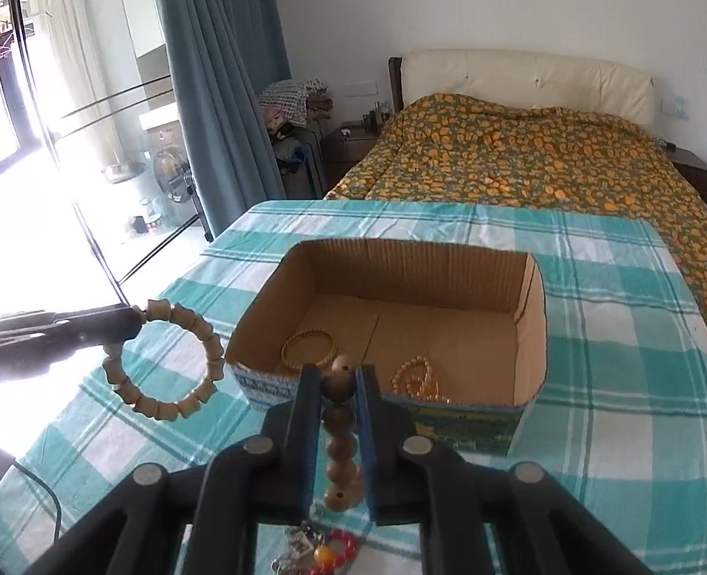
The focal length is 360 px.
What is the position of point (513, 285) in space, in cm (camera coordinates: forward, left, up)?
(40.1, -19.0, 0.2)

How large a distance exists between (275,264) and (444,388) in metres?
0.360

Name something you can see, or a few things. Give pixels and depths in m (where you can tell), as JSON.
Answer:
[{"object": "checked cloth", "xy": [609, 401], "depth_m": 0.299}, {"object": "pale bead strand", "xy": [417, 381]}, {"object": "red bead bracelet", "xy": [328, 573]}, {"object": "round-bead bracelet", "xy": [341, 452]}, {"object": "open cardboard box", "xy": [535, 342], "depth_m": 0.313}, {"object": "gold bangle", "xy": [308, 349]}]

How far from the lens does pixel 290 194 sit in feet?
7.470

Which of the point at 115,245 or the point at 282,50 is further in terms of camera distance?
the point at 115,245

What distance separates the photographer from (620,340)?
355mm

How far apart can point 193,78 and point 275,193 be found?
831mm

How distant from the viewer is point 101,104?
7.286 feet

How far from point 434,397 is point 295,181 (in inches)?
83.90

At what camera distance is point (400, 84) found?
6.828 ft

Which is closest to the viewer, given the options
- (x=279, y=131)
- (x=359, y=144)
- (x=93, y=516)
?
(x=93, y=516)

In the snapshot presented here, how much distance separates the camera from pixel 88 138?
223.2cm

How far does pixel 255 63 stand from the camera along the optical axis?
2.064m

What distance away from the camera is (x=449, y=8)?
1.705 meters

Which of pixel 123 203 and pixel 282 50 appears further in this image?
pixel 123 203

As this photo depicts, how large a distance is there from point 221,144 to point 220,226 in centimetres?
45.9

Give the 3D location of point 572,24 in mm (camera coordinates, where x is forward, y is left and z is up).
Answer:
(1459, -1358, 1566)

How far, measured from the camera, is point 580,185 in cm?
128.6
